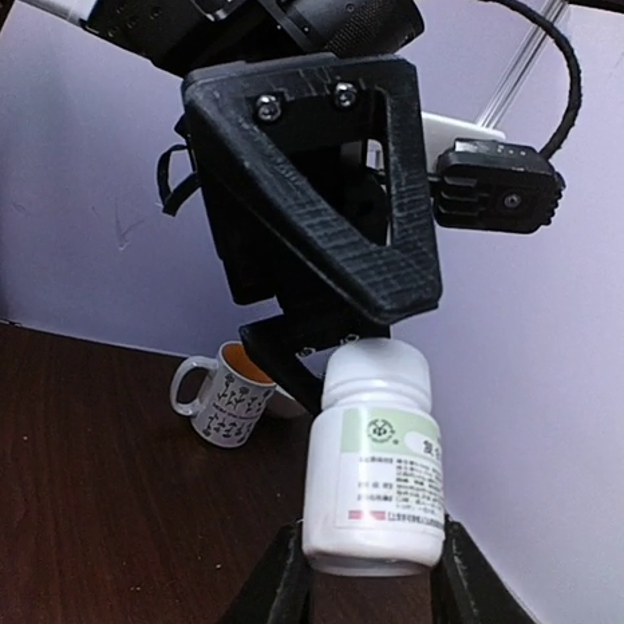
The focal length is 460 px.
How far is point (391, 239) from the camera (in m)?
0.091
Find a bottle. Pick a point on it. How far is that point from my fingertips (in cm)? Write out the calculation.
Where the fingertips would meet: pixel (373, 542), depth ≈ 9.2 cm
Bottle: pixel (375, 504), depth ≈ 7.5 cm
Forward = object depth - fingertip depth = 7.5 - 9.2 = -1.7 cm
Right of the fingertips ≈ 0.0 cm
Down from the fingertips ≈ -1.8 cm
Total distance = √(forward² + right² + down²) = √((-1.7)² + 0.0² + (-1.8)²) = 2.5 cm
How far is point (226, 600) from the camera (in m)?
0.362
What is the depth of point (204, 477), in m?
0.495
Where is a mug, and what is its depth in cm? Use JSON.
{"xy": [235, 393], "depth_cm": 52.3}
